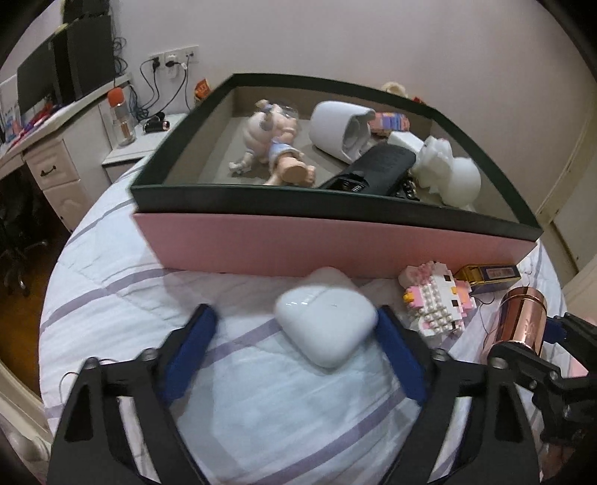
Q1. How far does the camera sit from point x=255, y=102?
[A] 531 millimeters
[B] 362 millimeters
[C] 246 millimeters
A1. C

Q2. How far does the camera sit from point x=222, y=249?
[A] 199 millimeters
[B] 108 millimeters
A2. B

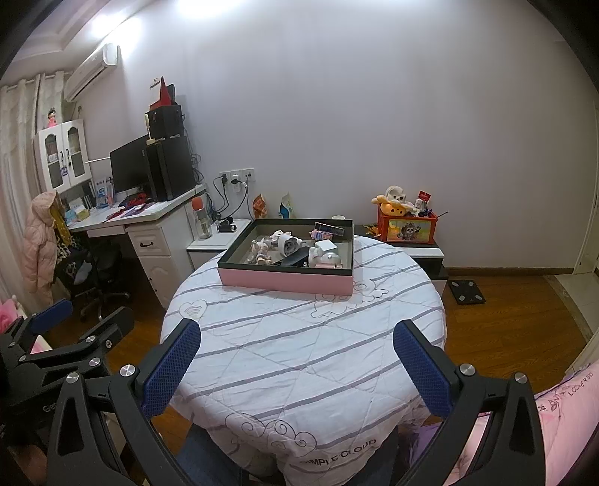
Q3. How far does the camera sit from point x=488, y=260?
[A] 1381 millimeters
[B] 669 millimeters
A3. A

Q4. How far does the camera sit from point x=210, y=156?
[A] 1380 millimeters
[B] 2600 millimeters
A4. A

